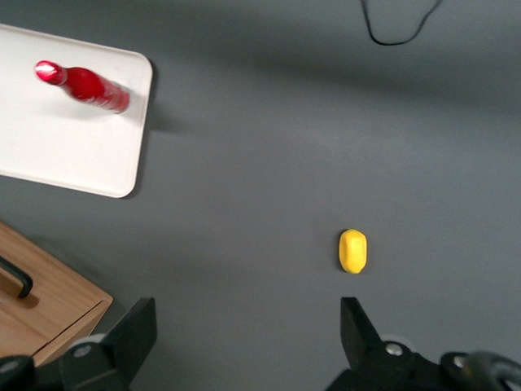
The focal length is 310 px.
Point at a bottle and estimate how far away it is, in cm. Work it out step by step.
Location: (82, 85)
Edges: (75, 98), (89, 70)
Apparent size = √((89 - 75)² + (98 - 70)²) = 31 px
Actual size ≈ 4.7 cm
Distance = focal length × actual size / apparent size = 310 × 4.7 / 31 = 47.0 cm
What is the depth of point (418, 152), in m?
0.583
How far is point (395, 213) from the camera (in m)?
0.597
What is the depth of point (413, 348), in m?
0.627
